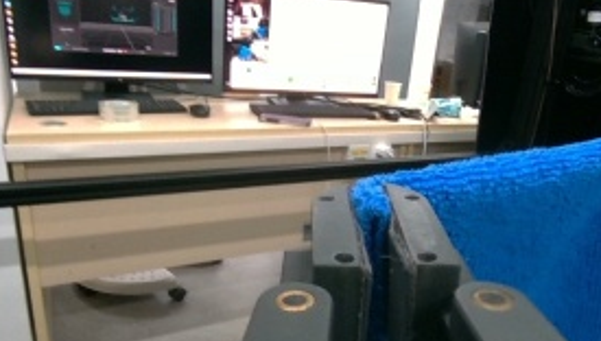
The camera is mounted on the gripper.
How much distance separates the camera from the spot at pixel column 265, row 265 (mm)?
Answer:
It's 2110 mm away.
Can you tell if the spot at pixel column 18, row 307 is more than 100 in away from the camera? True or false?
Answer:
false
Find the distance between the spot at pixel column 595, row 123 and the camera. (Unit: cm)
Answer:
About 138.7 cm from the camera.
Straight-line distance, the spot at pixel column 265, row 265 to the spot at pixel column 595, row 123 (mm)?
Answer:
Approximately 1384 mm.
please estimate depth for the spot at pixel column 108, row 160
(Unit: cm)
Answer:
Somewhere near 120.5 cm.
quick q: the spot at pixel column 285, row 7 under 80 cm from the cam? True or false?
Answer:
false
